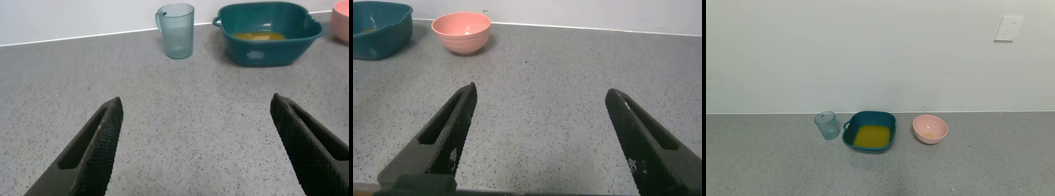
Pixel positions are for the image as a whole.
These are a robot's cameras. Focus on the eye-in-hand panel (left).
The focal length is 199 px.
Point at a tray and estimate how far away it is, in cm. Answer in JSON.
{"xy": [296, 46], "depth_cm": 38.7}
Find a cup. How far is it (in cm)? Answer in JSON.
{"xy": [176, 30], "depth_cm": 44.5}
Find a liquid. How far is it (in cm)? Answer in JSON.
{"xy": [260, 35], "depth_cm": 53.9}
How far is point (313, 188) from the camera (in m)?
0.09
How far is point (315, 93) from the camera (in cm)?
38.1
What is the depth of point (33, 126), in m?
0.38
